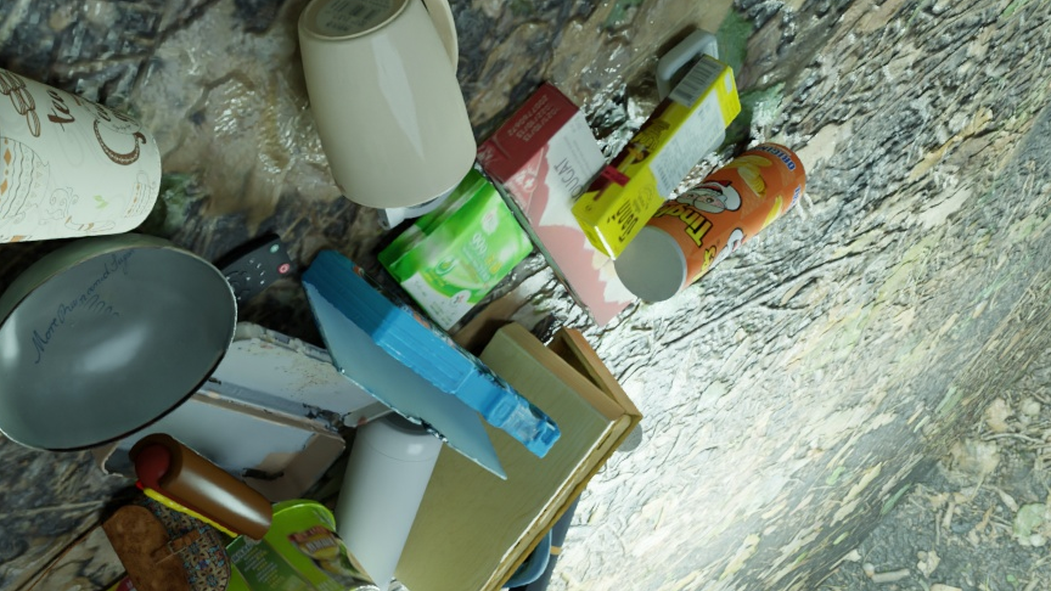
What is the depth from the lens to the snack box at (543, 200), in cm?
85.6
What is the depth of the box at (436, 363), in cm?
80.2
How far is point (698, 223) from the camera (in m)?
0.878
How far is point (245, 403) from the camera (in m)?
0.750
